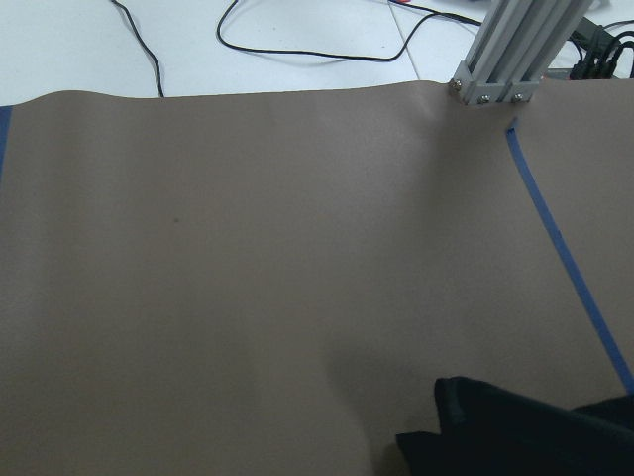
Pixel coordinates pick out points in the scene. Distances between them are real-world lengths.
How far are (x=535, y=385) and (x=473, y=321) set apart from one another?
0.176 feet

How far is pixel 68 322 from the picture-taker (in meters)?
0.28

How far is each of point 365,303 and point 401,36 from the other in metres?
0.44

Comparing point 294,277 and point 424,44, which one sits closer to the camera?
point 294,277

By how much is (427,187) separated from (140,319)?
22.7cm

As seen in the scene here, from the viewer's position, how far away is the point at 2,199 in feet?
1.02

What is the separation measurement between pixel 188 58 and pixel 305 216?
320 millimetres

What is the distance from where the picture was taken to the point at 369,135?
37.7cm

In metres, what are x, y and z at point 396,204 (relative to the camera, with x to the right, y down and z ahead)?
(0.060, -0.027, 0.348)

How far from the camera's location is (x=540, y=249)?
0.34 metres

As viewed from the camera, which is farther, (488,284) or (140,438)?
(488,284)

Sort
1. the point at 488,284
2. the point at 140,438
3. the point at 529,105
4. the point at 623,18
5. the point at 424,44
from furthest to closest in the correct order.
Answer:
the point at 623,18 > the point at 424,44 > the point at 529,105 > the point at 488,284 > the point at 140,438

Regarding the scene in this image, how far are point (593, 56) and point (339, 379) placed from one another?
516 mm

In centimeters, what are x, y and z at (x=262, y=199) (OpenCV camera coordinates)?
(-4.0, -3.0, 33.6)

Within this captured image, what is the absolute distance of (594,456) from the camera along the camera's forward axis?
0.23 m

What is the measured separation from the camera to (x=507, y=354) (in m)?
0.30

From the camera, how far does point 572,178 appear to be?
38.2 cm

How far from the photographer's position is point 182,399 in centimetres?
26.5

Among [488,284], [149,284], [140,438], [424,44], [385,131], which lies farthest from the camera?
[424,44]

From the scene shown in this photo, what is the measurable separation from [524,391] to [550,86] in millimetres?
290

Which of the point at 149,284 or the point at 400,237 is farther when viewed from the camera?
the point at 400,237

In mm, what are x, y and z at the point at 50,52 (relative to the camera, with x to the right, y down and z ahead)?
(-303, -214, 520)

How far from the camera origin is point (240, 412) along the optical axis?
0.871 feet
